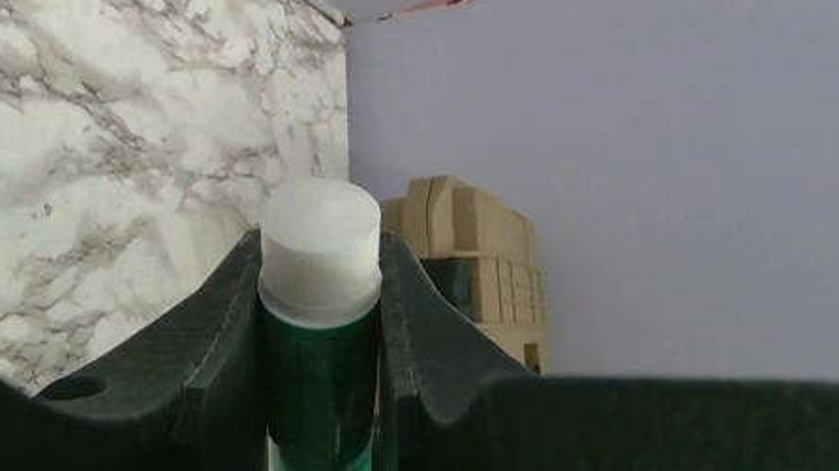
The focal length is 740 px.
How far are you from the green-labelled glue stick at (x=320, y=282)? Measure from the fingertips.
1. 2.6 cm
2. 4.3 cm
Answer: 2. 4.3 cm
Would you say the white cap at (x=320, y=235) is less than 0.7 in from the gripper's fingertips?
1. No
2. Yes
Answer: 1. No
